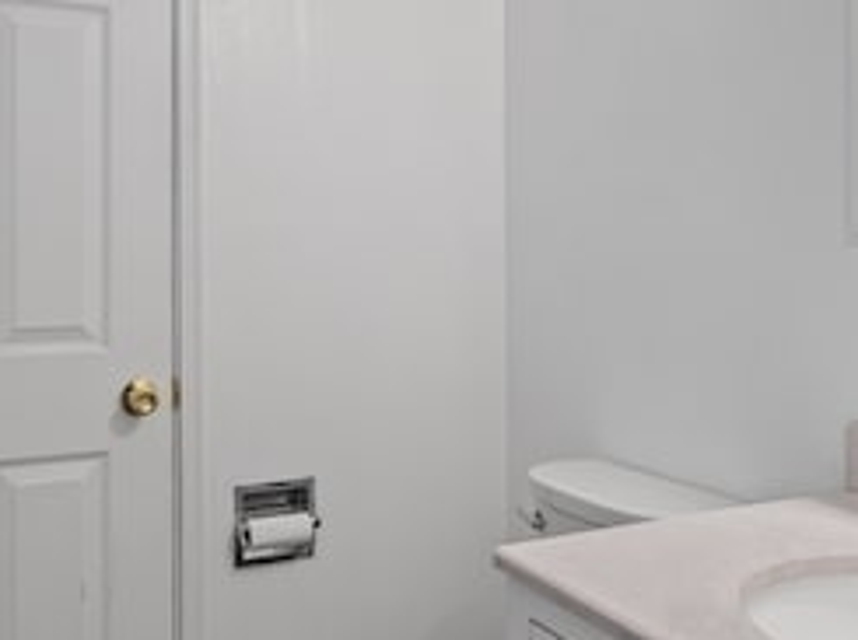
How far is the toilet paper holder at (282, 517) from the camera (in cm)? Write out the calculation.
Edge pixels: (277, 480), (277, 564)
True size ~ 15.7 cm
Size in pixels = 564 - 480 = 84 px
Focal length ~ 1050 px
Depth = focal length * true size / size in pixels = 1050 * 15.7 / 84 = 196.2 cm
